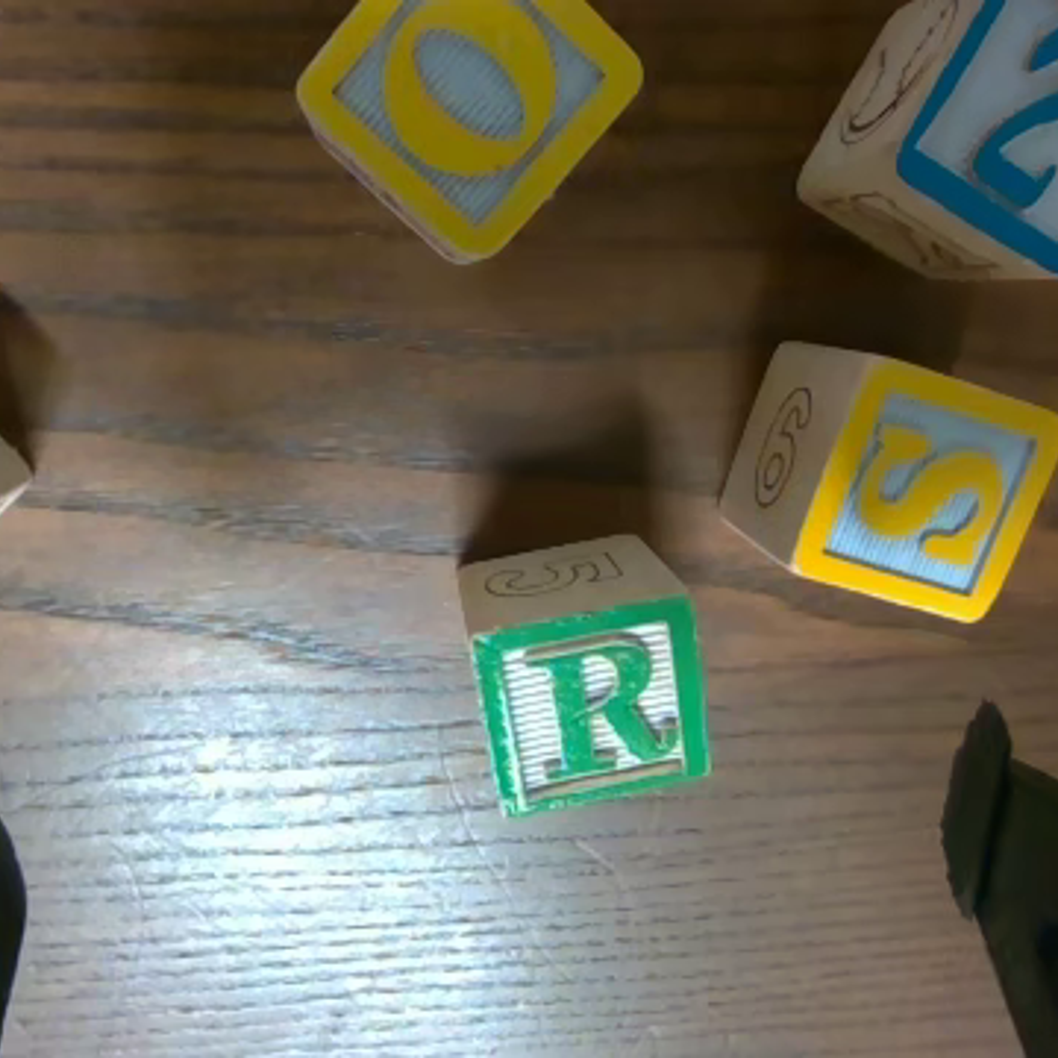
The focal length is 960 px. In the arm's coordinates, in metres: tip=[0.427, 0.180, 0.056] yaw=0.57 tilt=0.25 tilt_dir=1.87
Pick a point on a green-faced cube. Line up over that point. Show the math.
Green-faced cube: pixel (580, 615)
Where the gripper would land: (439, 665)
Gap right in the picture ≈ 0.017 m
Gap up in the picture ≈ 0.018 m
Picture right, in the arm's axes = (cos(yaw), sin(yaw)) = (cos(0.57), sin(0.57)) = (0.842, 0.540)
Picture up, in the arm's axes = (-sin(yaw), cos(yaw)) = (-0.540, 0.842)
Move = gap right × picture right + gap up × picture up = 0.017 × (0.842, 0.540) + 0.018 × (-0.540, 0.842) = (0.005, 0.024) m
Target = tip + move = (0.427, 0.180) + (0.005, 0.024) = (0.432, 0.204) m
Distance to move = √(0.005² + 0.024²) = 0.025 m
Lined up before the move (within 0.02 m)? 0.025 ≥ 0.02, so no
